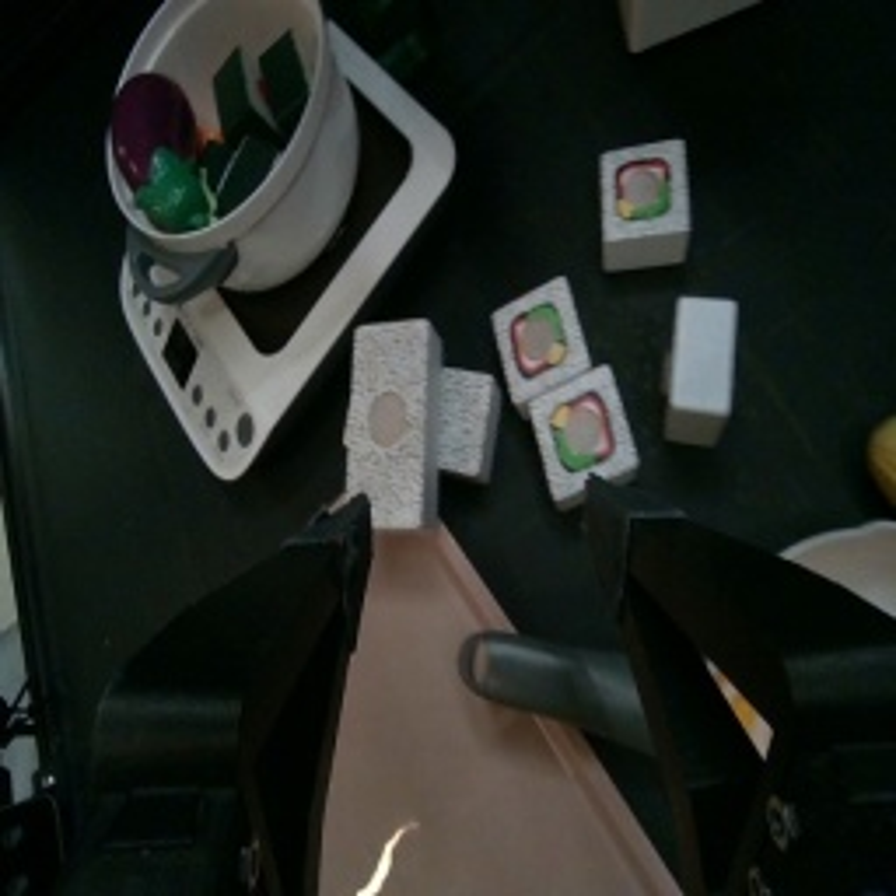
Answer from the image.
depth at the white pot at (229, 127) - 27.5 cm
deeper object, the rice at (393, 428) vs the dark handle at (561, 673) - the rice
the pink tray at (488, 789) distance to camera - 23.5 cm
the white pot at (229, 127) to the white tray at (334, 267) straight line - 7.2 cm
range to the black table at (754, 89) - 27.2 cm
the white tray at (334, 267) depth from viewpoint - 29.6 cm
